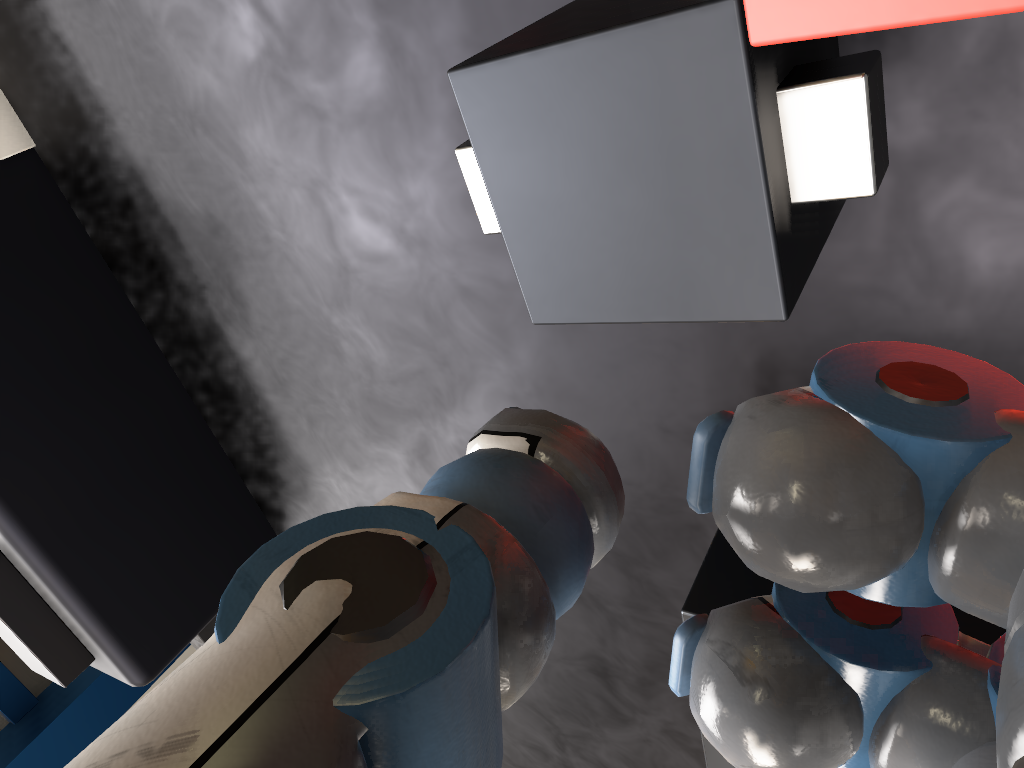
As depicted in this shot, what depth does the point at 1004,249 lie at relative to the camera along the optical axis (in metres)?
0.36

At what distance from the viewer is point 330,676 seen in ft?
0.21

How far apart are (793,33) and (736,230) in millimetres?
91

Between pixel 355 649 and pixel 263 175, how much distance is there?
0.59 meters

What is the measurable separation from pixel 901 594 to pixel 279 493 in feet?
2.94

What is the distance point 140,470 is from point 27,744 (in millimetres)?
1802

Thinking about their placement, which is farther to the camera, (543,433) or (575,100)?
(575,100)

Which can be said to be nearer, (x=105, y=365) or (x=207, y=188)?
(x=207, y=188)

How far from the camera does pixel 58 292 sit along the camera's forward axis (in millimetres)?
759

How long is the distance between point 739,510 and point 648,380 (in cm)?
45.1

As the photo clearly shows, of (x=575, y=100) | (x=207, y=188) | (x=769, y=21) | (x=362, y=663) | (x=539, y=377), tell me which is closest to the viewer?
(x=362, y=663)

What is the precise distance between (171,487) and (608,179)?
0.73 m

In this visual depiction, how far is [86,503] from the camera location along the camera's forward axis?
0.79 m

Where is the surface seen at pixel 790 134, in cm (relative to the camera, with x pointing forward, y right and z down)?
(28.0, 10.2, -9.1)

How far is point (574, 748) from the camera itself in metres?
0.91

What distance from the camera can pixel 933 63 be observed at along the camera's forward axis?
0.34m

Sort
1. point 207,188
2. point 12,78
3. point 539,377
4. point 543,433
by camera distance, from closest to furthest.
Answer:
1. point 543,433
2. point 539,377
3. point 207,188
4. point 12,78

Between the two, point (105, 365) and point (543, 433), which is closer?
point (543, 433)

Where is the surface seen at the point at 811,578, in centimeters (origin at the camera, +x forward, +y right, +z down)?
(7.5, 2.9, 1.9)

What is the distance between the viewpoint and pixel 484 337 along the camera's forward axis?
578 mm

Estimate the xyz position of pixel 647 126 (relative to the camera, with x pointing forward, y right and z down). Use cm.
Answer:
(27.8, 4.9, -9.4)

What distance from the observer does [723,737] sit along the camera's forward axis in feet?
0.30

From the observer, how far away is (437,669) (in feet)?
0.21
